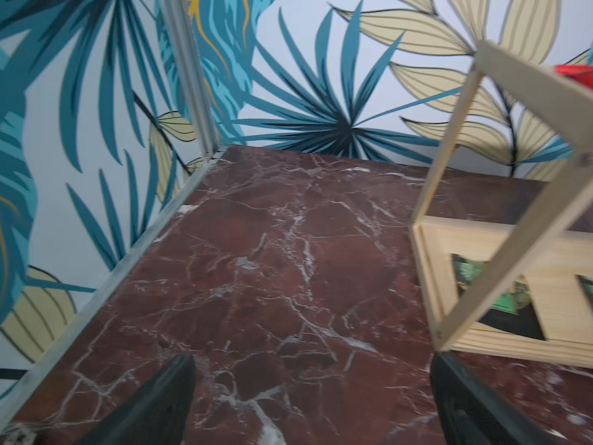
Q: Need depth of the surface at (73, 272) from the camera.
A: approximately 33.5 centimetres
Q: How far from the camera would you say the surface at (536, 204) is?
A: approximately 13.8 centimetres
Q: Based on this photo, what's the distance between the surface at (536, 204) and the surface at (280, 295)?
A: approximately 25.0 centimetres
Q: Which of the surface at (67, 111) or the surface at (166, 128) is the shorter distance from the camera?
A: the surface at (67, 111)
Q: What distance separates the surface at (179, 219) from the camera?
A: approximately 40.0 centimetres
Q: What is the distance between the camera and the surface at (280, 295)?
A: approximately 30.5 centimetres
